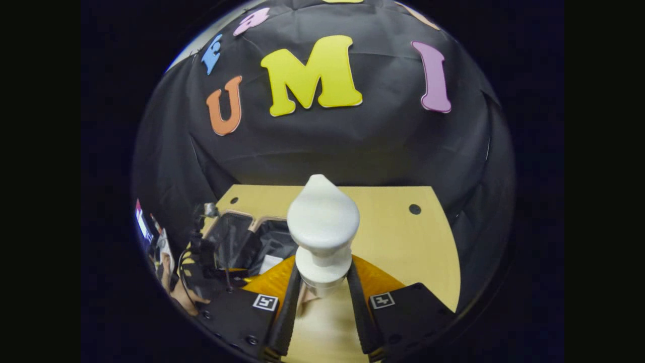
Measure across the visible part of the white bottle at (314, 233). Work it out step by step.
Real size: about 3.0 cm
Edges: (289, 229), (351, 241)
Size in pixels = sqrt((351 - 289)^2 + (241 - 229)^2) = 63 px
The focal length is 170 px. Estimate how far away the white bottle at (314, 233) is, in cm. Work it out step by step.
Distance from the camera = focal length * real size / size in pixels = 170 * 3.0 / 63 = 8.1 cm
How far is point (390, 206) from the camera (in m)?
0.56
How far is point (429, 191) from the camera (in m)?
0.58
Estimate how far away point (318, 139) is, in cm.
61.7
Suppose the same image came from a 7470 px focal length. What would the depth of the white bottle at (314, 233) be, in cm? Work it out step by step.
Distance from the camera = focal length * real size / size in pixels = 7470 * 3.0 / 63 = 355.7 cm
